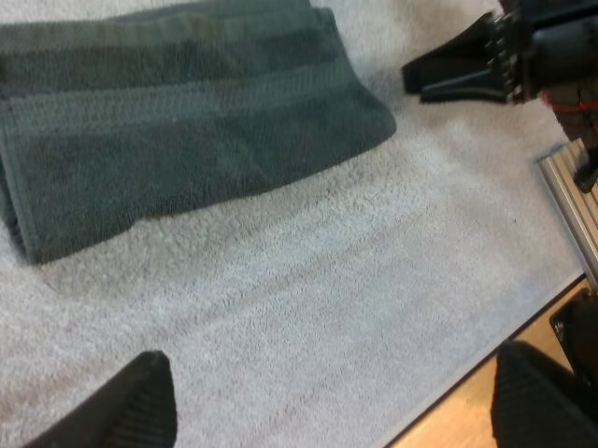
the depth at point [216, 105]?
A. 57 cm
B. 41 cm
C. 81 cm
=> B.
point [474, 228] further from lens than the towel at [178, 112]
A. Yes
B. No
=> A.
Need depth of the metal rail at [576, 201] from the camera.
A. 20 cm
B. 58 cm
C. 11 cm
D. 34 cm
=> B.
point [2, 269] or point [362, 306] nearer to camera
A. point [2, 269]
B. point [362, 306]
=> A.
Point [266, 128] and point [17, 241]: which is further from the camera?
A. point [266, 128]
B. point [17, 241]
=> A.
